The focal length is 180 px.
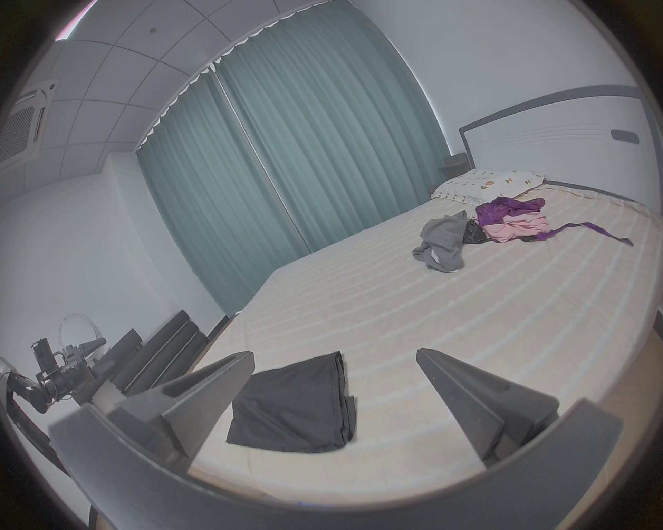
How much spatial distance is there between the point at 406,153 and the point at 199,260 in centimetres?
265.3

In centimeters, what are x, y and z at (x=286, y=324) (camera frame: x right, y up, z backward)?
(-17.5, -23.0, -66.9)

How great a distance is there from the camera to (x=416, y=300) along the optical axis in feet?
1.49

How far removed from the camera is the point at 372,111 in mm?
1256

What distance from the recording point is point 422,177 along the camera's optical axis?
147.3 cm

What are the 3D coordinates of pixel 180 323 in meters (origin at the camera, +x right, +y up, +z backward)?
(-1.767, -0.676, -1.658)

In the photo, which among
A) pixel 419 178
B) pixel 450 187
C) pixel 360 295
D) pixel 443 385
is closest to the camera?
pixel 443 385

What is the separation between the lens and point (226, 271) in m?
2.05

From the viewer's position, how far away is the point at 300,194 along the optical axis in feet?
5.27

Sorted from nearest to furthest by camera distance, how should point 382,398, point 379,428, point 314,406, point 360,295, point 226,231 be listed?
point 379,428
point 382,398
point 314,406
point 360,295
point 226,231

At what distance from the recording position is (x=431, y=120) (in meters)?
1.23

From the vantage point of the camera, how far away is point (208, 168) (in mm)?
1545

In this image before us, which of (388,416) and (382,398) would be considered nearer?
(388,416)

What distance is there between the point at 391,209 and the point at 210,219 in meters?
1.96

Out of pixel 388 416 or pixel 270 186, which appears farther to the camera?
pixel 270 186

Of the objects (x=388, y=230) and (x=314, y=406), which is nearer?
(x=314, y=406)

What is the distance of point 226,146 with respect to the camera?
4.740ft

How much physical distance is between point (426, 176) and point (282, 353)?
1824 mm

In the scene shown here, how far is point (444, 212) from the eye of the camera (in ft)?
2.95

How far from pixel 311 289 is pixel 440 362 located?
80.1 cm

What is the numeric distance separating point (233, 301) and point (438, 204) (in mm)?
2544

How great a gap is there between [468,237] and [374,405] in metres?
0.61

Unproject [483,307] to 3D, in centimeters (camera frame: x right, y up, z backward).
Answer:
(33.6, -9.4, -31.7)
